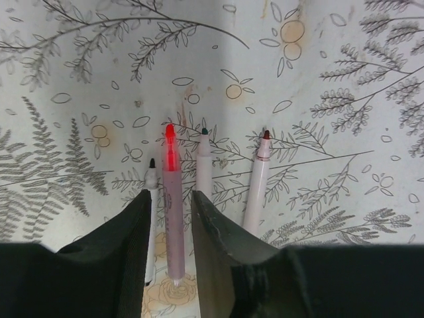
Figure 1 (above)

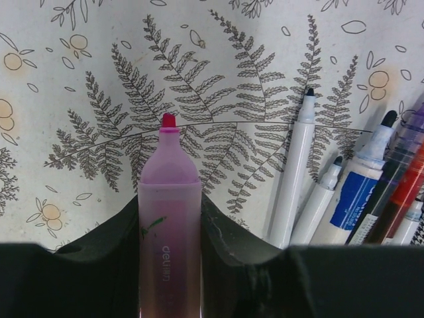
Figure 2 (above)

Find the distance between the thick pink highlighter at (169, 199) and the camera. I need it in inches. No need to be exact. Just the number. 4
